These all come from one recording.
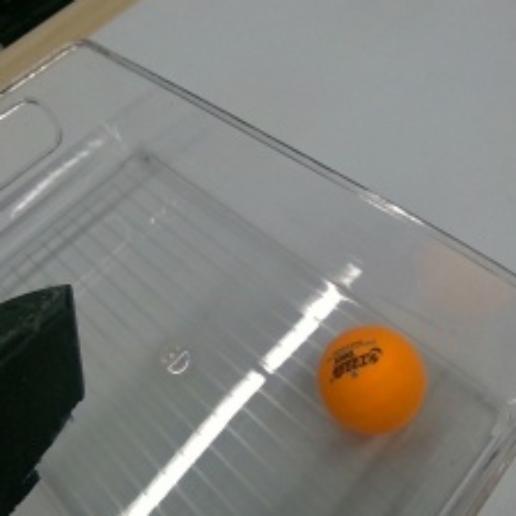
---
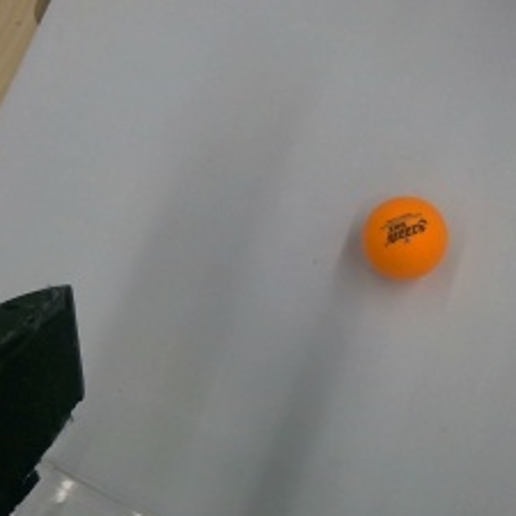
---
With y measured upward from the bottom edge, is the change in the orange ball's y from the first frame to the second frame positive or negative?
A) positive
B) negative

A

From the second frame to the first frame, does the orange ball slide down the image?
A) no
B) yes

B

